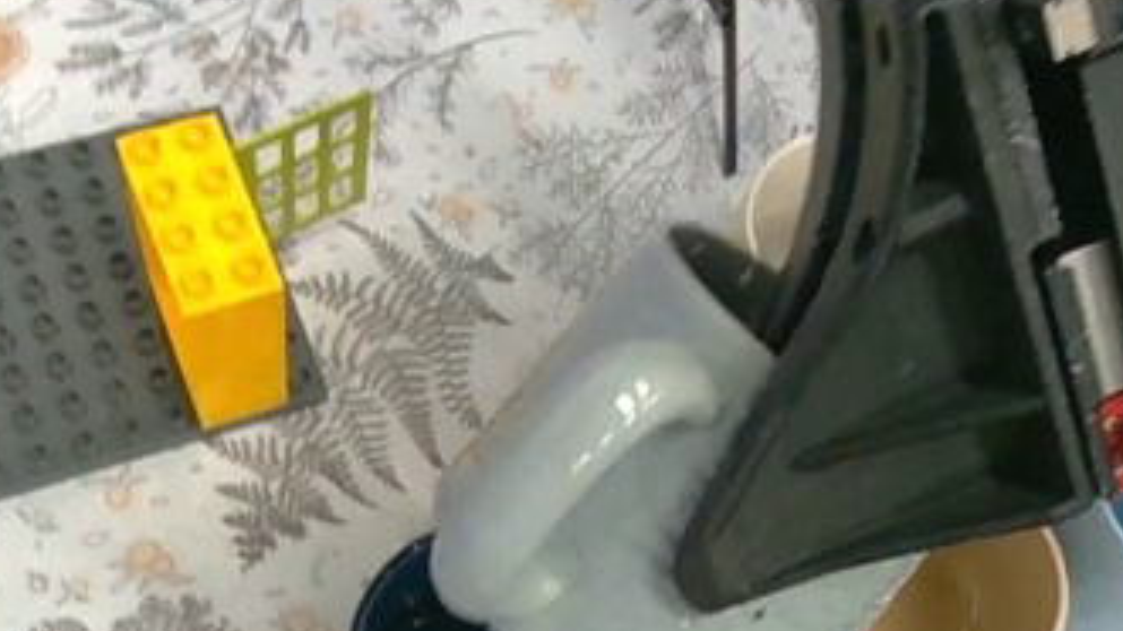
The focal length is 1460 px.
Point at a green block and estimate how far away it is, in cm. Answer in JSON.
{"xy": [307, 164], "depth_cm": 51.2}
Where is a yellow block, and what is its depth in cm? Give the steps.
Position in the image: (205, 245)
Edge pixels: (152, 287), (269, 250)
Apparent size = √((269 - 152)² + (287 - 250)²) = 123 px
True size ≈ 3.8 cm
Depth = focal length · true size / apparent size = 1460 · 3.8 / 123 = 45.1 cm
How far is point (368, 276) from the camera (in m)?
0.568
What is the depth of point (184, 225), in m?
0.442
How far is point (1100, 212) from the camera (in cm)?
24.9
